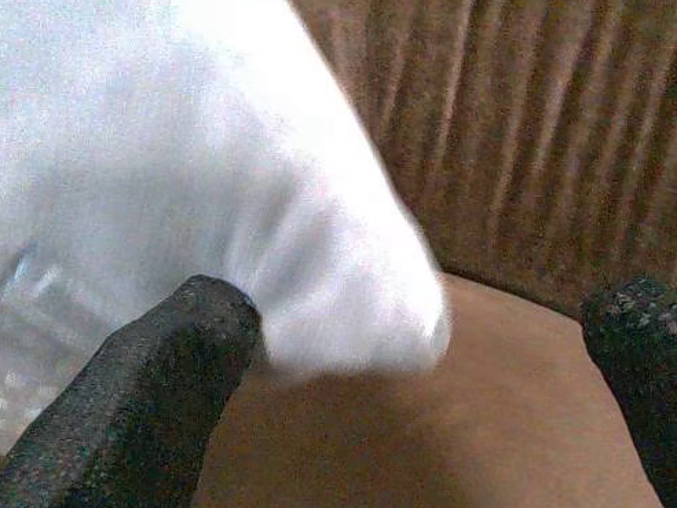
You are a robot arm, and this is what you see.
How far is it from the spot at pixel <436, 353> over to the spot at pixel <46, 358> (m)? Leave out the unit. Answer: 0.079
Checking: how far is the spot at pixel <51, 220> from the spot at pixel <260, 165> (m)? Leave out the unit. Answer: 0.039
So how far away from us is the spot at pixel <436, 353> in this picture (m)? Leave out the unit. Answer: 0.103
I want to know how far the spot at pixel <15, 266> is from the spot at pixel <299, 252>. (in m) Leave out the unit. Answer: 0.051
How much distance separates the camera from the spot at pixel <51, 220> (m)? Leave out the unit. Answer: 0.103
